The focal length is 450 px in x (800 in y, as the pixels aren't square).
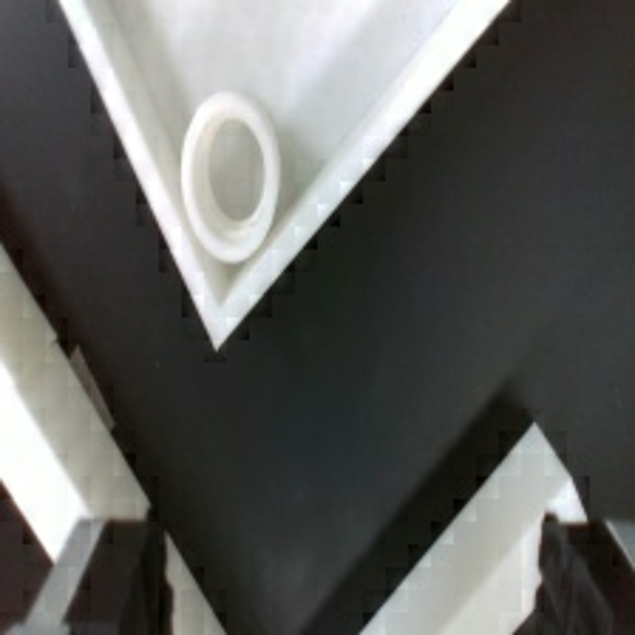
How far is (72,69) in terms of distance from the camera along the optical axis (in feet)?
0.56

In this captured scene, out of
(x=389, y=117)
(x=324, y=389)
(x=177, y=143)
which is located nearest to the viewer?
(x=389, y=117)

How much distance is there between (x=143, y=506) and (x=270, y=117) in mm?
105

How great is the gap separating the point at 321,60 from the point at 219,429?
0.323 ft

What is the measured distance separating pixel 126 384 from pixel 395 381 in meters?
0.12

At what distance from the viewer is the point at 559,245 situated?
19.0 cm

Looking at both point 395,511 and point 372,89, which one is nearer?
point 372,89

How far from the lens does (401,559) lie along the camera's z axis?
0.697ft

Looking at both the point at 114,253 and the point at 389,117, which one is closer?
the point at 389,117

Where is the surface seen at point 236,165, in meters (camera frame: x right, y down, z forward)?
(-0.034, -0.033, 0.178)

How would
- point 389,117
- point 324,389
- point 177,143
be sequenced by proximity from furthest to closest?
point 324,389 → point 177,143 → point 389,117

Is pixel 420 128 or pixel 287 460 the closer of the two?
pixel 420 128

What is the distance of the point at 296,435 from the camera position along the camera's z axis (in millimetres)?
200

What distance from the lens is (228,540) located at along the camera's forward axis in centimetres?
20.7

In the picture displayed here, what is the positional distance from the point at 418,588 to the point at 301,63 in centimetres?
13.6

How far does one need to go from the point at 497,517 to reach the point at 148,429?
0.15m

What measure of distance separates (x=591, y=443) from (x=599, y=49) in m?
0.10

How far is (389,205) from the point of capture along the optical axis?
184 millimetres

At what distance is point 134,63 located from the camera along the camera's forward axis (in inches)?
6.53

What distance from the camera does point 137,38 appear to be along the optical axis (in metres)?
0.17

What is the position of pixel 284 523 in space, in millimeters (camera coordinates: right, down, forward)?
(-17, 55, 207)

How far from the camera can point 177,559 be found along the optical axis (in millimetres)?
198

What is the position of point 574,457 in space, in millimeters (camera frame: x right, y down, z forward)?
(116, 38, 207)
